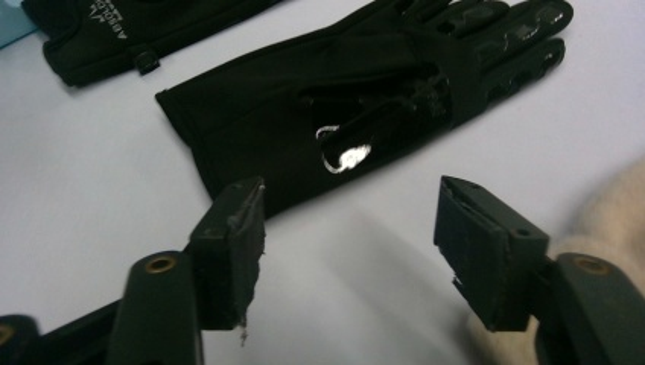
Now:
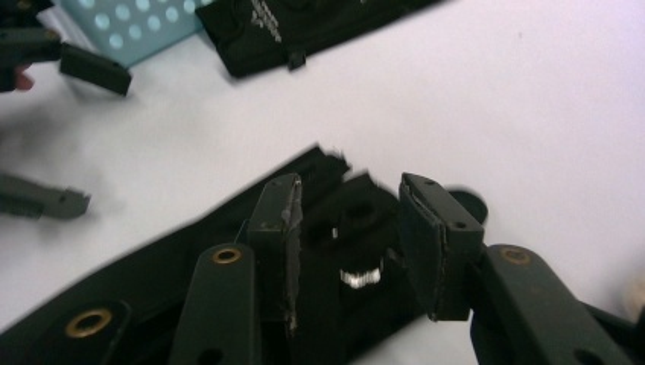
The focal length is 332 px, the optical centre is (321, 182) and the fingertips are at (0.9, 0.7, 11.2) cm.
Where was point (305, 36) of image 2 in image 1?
[157, 32]
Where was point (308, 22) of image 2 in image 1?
[159, 14]
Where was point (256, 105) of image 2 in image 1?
[98, 119]
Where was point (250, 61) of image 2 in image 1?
[88, 65]
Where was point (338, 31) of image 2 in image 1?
[197, 24]
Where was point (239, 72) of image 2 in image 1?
[75, 79]
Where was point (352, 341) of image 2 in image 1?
out of view
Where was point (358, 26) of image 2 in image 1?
[221, 18]
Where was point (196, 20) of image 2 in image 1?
[27, 16]
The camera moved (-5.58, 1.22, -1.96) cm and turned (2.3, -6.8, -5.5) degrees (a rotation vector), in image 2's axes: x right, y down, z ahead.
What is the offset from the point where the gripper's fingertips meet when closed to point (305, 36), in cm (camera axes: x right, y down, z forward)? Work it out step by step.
Same point in image 1: (157, 32)
Lens distortion: small
With the camera's turn undone = (157, 32) rotated by (-2.3, 6.8, 5.5) degrees = (219, 42)
Disparity in x = 219 - 305 = -86 px
Pixels from centre = 219 - 321 = -102 px
Depth = (focal length * move right - pixels from centre * move ahead) / disparity = (332 * (-5.58) - (-102) * (-1.96)) / (-86) = (-1852.56 - 199.92) / (-86) = -2052.48 / (-86) = 23.9 cm
Right of the camera = (x - centre x) * depth / focal length = (305 - 321) * 23.9 / 332 = -1.2 cm
Down from the camera = (y - centre y) * depth / focal length = (36 - 182) * 23.9 / 332 = -10.5 cm
Offset = (right, down, depth) - fingertips = (-1.2, -10.5, 23.9) - (0.9, 0.7, 11.2) = (-2.1, -11.2, 12.7) cm
Between the fingers? no
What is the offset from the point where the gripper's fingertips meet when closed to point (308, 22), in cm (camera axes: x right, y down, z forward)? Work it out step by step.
Same point in image 1: (159, 14)
Lens distortion: small
With the camera's turn undone = (159, 14) rotated by (-2.3, 6.8, 5.5) degrees = (223, 26)
Disparity in x = 223 - 308 = -85 px
Pixels from centre = 223 - 321 = -98 px
Depth = (focal length * move right - pixels from centre * move ahead) / disparity = (332 * (-5.58) - (-98) * (-1.96)) / (-85) = (-1852.56 - 192.08) / (-85) = -2044.64 / (-85) = 24.1 cm
Right of the camera = (x - centre x) * depth / focal length = (308 - 321) * 24.1 / 332 = -0.9 cm
Down from the camera = (y - centre y) * depth / focal length = (22 - 182) * 24.1 / 332 = -11.6 cm
Offset = (right, down, depth) - fingertips = (-0.9, -11.6, 24.1) - (0.9, 0.7, 11.2) = (-1.8, -12.3, 12.9) cm
Between the fingers? no
